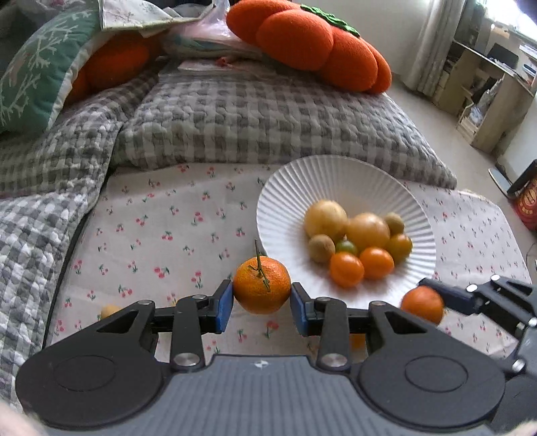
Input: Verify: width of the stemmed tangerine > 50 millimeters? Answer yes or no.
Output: no
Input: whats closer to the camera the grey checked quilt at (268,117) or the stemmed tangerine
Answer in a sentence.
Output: From the camera's viewpoint, the closer of the grey checked quilt and the stemmed tangerine is the stemmed tangerine.
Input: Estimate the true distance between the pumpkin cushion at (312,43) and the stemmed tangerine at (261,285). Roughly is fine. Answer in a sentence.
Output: distance from the pumpkin cushion to the stemmed tangerine is roughly 383 millimeters
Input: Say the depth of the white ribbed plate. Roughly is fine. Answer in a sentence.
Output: The camera sees the white ribbed plate at a depth of 311 millimeters.
